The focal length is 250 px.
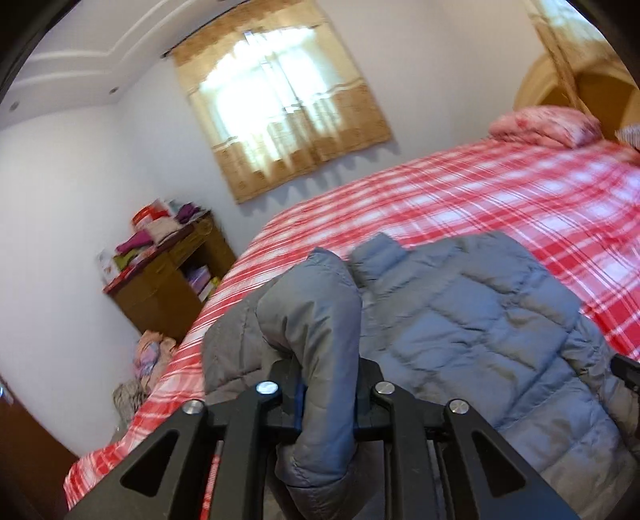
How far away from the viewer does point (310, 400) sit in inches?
2.86

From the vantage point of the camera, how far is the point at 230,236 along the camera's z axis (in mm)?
2335

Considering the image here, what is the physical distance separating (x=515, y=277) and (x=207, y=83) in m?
2.51

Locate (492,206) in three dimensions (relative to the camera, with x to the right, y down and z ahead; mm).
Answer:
(388, -157, 449)

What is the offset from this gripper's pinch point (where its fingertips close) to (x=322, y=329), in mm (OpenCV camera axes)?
(0, -16, -47)

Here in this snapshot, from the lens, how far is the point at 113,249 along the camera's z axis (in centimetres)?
142.0

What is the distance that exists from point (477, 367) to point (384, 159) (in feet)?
6.73

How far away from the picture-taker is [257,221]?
225.7cm

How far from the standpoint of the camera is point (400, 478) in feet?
0.13

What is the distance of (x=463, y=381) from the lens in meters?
0.18

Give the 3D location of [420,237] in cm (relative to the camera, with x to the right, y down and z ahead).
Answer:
(20.2, -7.8, 47.9)

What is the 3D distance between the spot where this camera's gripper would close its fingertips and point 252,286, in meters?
0.54

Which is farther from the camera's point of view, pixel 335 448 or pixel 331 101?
pixel 331 101

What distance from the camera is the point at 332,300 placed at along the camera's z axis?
9.0cm

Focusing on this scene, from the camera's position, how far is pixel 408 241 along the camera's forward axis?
1.595 feet

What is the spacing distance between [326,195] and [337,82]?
1176mm

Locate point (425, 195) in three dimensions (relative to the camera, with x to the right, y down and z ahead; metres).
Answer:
(0.307, -0.241, 0.665)

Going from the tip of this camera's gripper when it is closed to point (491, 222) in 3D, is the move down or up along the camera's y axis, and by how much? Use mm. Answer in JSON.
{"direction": "up", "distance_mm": 143}

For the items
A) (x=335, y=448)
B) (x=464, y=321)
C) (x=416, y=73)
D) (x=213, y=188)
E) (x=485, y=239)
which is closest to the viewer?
(x=335, y=448)

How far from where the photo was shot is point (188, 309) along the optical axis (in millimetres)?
1574

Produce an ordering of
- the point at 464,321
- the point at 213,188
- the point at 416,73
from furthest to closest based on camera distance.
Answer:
1. the point at 213,188
2. the point at 416,73
3. the point at 464,321

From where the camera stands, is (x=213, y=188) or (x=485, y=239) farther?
(x=213, y=188)

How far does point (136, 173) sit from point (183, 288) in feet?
4.89

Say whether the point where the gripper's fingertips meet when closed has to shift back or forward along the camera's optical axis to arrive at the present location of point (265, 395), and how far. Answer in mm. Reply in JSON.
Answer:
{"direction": "back", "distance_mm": 58}

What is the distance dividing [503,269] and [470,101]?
2201 mm

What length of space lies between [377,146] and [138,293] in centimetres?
215.7

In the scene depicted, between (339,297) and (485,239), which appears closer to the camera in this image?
(339,297)
